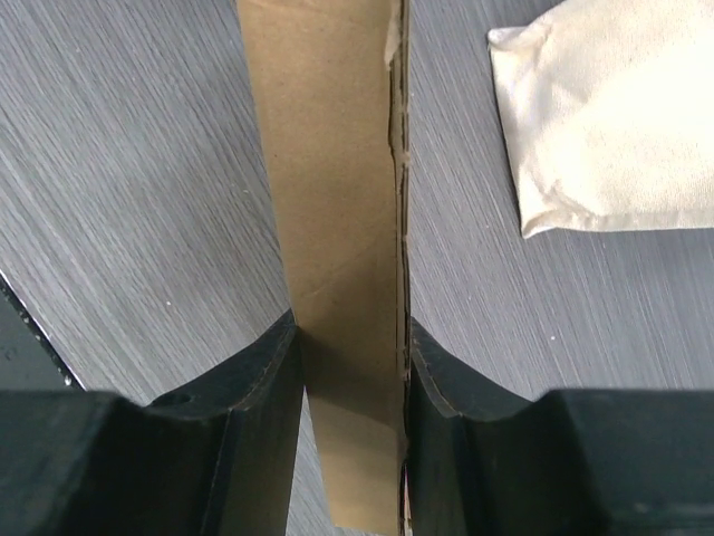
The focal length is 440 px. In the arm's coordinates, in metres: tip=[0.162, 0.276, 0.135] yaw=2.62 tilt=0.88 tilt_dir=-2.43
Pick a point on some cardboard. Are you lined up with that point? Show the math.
Cardboard: pixel (328, 66)
Where the gripper would land if lowered straight down: (279, 286)
Offset right in the image ≈ -0.023 m, ignoring height (the point only appears right of the landing spot because of the viewpoint)
Offset up in the image ≈ 0.064 m
Image right, in the arm's axes = (cos(yaw), sin(yaw)) = (cos(2.62), sin(2.62)) = (-0.867, 0.498)
Image up, in the arm's axes = (-sin(yaw), cos(yaw)) = (-0.498, -0.867)
Move = offset right · image right + offset up · image up = -0.023 · (-0.867, 0.498) + 0.064 · (-0.498, -0.867) = (-0.012, -0.067) m
Goal = tip + move = (0.162, 0.276) + (-0.012, -0.067) = (0.150, 0.209) m
Distance to move = √((-0.012)² + (-0.067)²) = 0.068 m
Lined up (within 0.02 m)? 0.068 ≥ 0.02, so no
